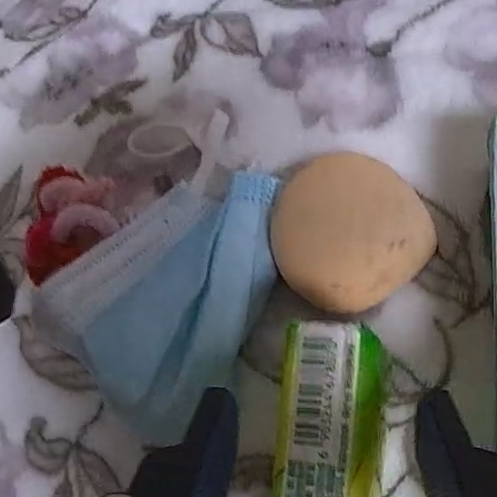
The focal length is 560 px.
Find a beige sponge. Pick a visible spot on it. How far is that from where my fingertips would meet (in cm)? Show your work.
Where the fingertips would meet: pixel (325, 409), depth ~ 12.9 cm
Beige sponge: pixel (352, 243), depth ~ 16.7 cm
Ahead = object depth - fingertip depth = 16.7 - 12.9 = 3.8 cm
Right of the fingertips ~ 0.9 cm
Down from the fingertips ~ -4.0 cm
Distance = sqrt(ahead**2 + right**2 + down**2) = sqrt(3.8**2 + 0.9**2 + (-4.0)**2) = 5.6 cm
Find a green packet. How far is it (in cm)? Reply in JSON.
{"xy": [325, 462], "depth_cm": 11.8}
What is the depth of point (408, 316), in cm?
17.3
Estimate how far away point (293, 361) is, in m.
0.128
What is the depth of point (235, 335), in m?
0.164
